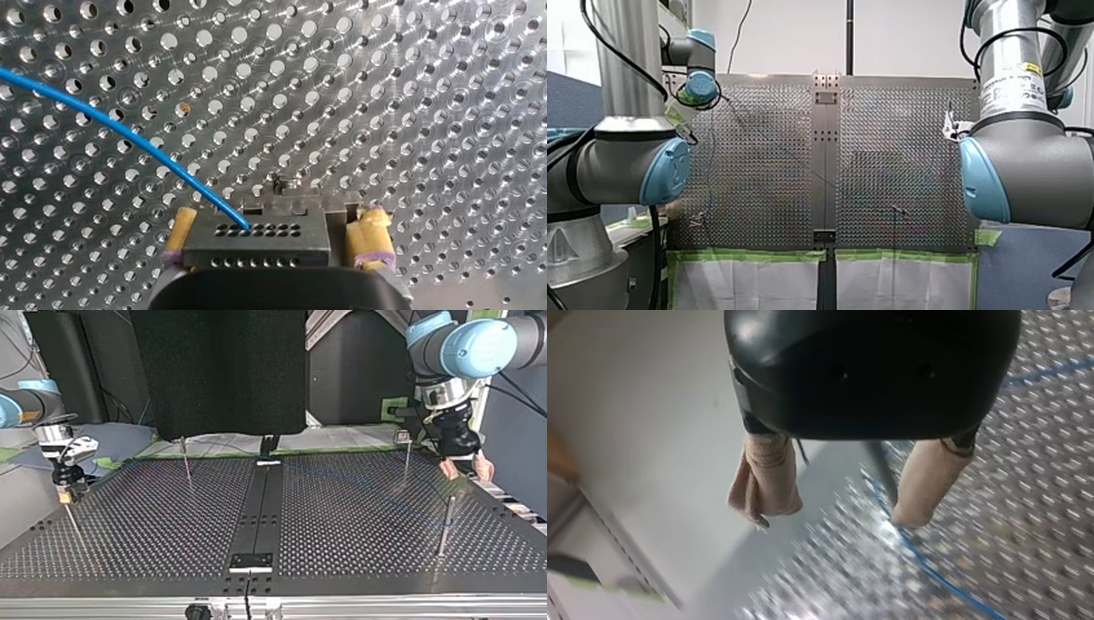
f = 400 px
What's the distance from my viewpoint to pixel <575, 356>, in m?
Answer: I'd estimate 1.818 meters.
Who is nearer to the camera, pixel <873, 558> or pixel <630, 570>?
Answer: Pixel <873, 558>.
I need to know: is pixel <611, 530> over 2 meters from the camera? (Y/N)
Answer: N
How much distance lies between pixel <1064, 468> and pixel <611, 530>, point to point, in m?
Answer: I get 1.347 meters.
